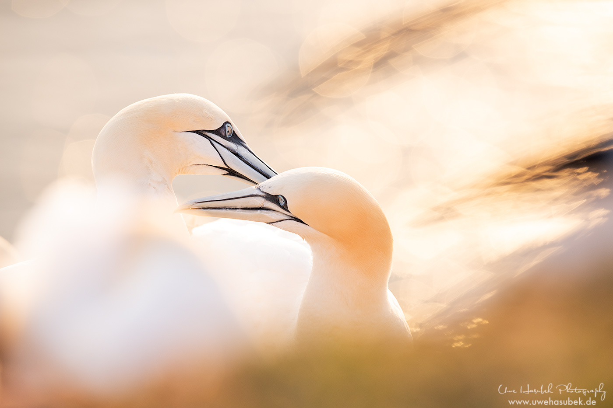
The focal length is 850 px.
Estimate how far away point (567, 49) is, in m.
0.47
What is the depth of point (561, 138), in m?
0.44
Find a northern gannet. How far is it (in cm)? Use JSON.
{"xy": [333, 250], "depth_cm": 85.2}
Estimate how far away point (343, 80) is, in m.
0.47
